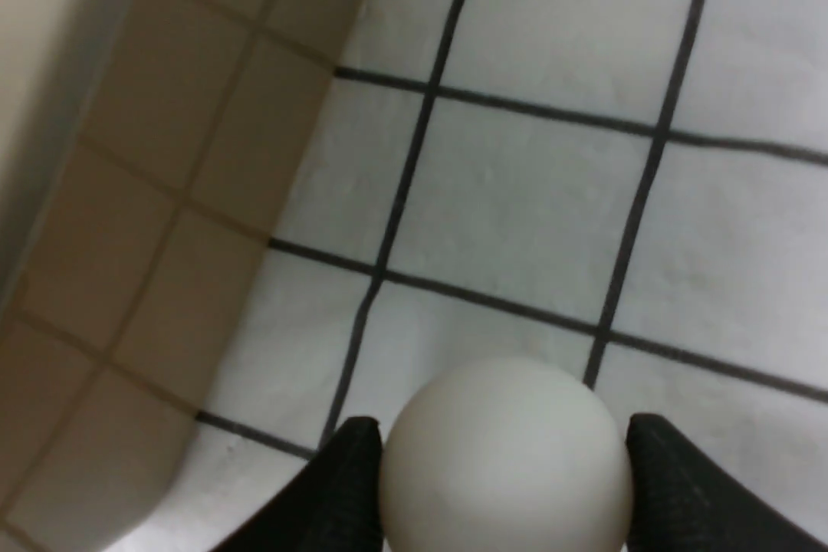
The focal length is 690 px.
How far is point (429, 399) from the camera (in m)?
0.11
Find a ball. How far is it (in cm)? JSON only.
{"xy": [507, 468], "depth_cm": 9.6}
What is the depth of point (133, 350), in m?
0.10
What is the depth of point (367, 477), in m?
0.10
